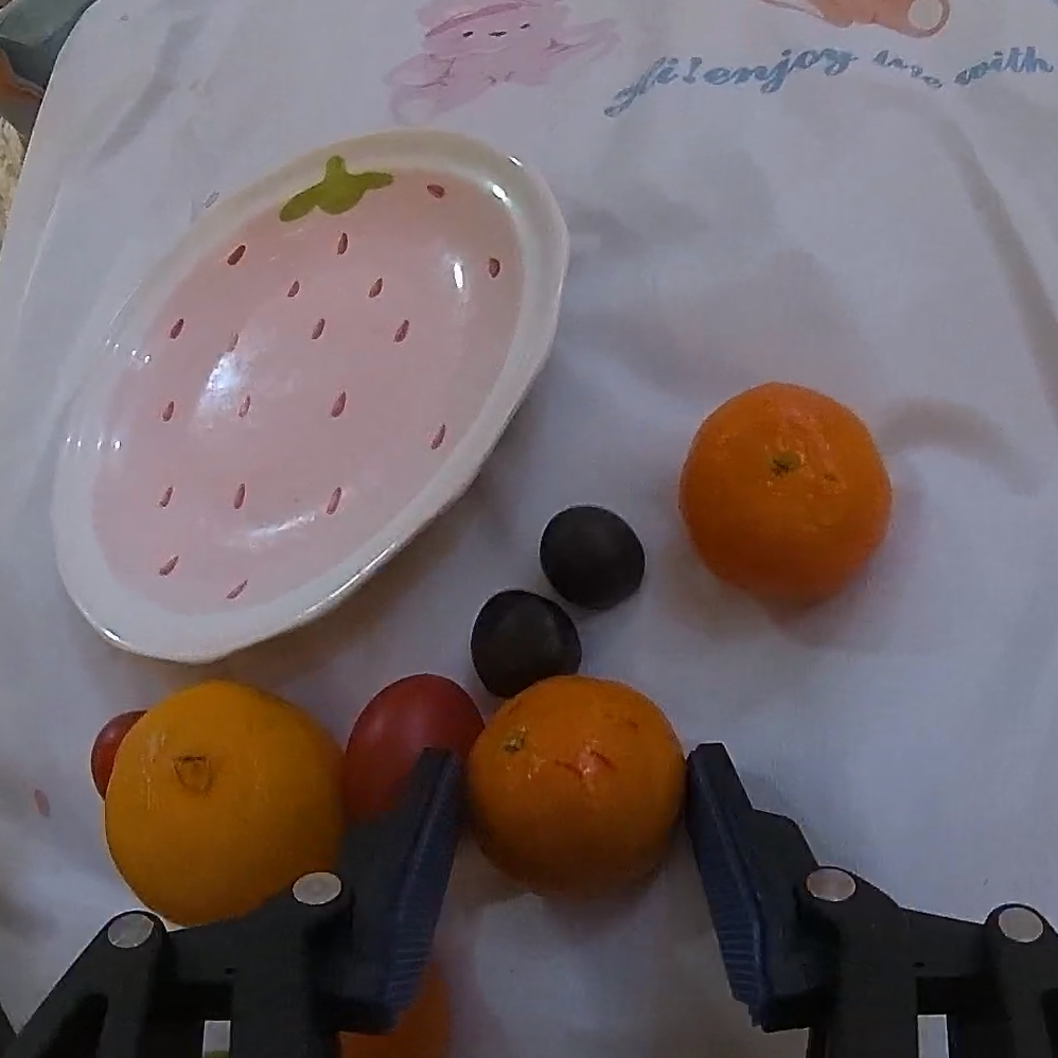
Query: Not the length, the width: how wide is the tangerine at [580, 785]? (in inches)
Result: 1.5
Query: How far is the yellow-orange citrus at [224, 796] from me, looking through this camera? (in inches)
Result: 4.5
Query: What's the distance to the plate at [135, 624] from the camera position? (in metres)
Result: 0.155
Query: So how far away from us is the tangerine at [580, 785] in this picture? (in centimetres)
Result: 10.6
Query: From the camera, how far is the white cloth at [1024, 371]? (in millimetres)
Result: 126
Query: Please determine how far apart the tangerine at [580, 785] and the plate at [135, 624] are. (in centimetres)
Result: 13.7
